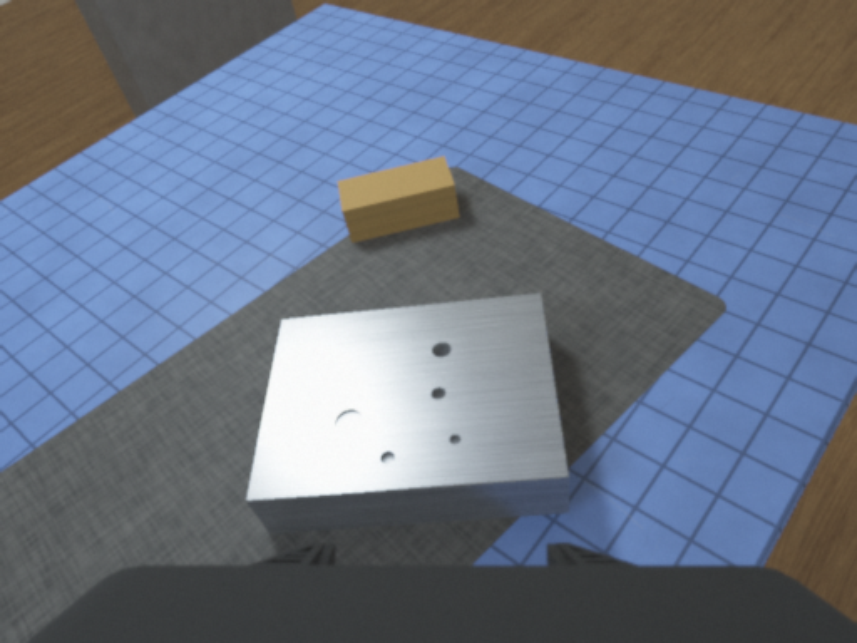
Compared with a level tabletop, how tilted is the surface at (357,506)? ~90°
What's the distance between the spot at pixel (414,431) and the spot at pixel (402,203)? ~24 centimeters
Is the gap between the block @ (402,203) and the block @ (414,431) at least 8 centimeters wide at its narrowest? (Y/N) Y
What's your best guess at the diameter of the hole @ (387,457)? ~1 centimeter
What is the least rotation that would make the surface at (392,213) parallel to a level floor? ~90°
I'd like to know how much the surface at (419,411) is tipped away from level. ~0°
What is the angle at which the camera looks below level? ~47°
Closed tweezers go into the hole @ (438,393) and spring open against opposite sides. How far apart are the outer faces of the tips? ~1 centimeter
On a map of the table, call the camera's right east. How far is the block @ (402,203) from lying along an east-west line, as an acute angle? ~10°
